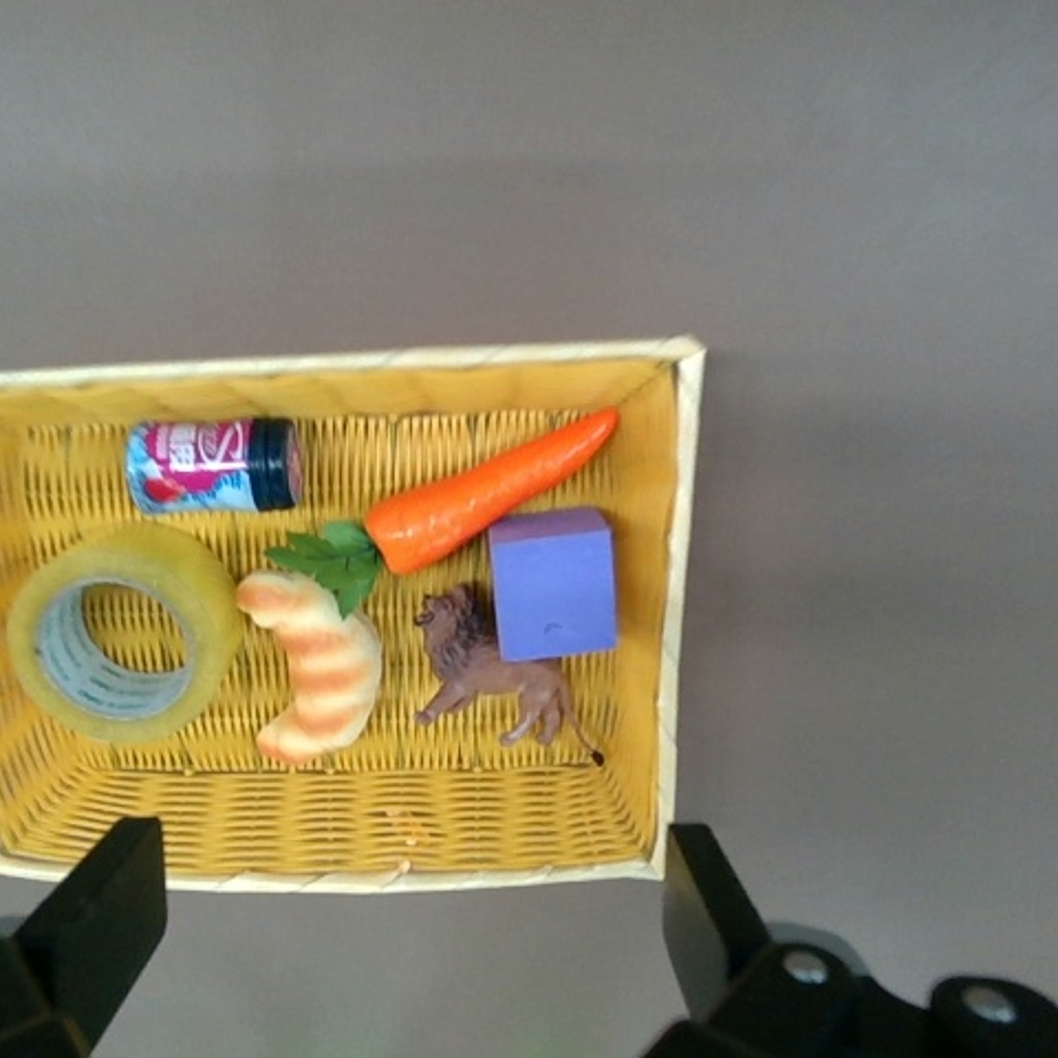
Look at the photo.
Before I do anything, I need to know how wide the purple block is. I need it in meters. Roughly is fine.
about 0.06 metres
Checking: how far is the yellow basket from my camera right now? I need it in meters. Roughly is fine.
about 0.45 metres
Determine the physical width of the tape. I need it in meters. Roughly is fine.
about 0.12 metres
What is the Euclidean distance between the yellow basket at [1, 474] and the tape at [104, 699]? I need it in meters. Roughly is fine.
about 0.13 metres
